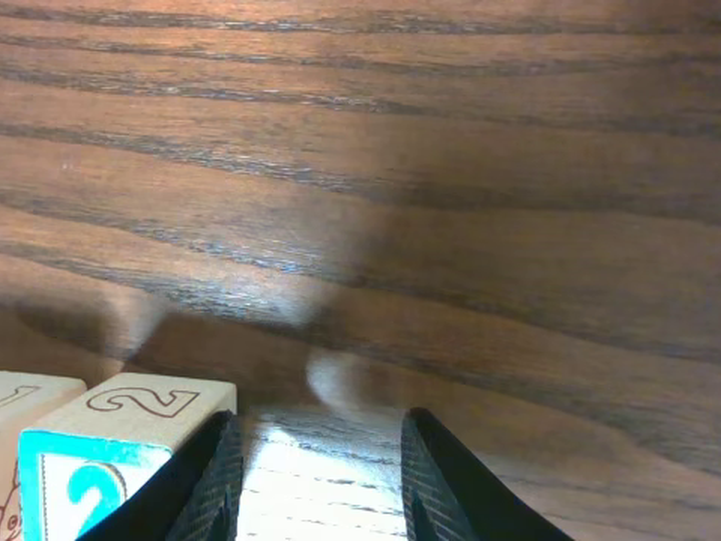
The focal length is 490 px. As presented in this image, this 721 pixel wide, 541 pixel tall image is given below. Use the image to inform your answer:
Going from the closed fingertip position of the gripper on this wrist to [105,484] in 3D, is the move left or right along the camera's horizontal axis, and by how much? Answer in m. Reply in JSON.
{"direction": "left", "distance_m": 0.035}

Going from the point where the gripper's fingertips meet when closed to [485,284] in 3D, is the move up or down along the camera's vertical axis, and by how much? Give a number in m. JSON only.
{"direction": "up", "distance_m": 0.032}

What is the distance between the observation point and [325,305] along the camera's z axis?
0.101m

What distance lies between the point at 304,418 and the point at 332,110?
0.064 metres

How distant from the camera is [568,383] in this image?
0.322 ft

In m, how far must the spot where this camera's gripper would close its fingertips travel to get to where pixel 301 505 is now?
0.022

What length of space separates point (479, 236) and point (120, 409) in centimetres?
7.6

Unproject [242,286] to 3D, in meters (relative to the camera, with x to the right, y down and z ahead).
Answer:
(-0.025, 0.003, 0.102)

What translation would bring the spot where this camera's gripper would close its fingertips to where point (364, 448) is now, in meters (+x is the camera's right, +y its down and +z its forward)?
(0.009, 0.003, 0.010)

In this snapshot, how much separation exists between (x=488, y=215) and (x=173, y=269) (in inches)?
2.62

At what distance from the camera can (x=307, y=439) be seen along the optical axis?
0.345 ft

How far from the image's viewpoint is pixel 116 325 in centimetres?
10.7

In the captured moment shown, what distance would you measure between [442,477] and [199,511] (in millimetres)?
36

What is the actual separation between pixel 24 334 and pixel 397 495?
0.094 m

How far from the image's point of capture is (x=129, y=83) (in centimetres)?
9.9

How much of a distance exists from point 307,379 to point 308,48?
2.65 inches

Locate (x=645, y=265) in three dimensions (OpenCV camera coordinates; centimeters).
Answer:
(5.2, -0.1, 9.4)

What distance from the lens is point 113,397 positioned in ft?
0.307

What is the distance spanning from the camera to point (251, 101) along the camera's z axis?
0.320 feet

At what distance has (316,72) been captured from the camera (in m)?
0.096

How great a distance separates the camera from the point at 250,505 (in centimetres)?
10.9

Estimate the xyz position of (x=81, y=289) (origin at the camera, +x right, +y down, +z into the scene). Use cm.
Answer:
(-6.4, 0.4, 10.6)
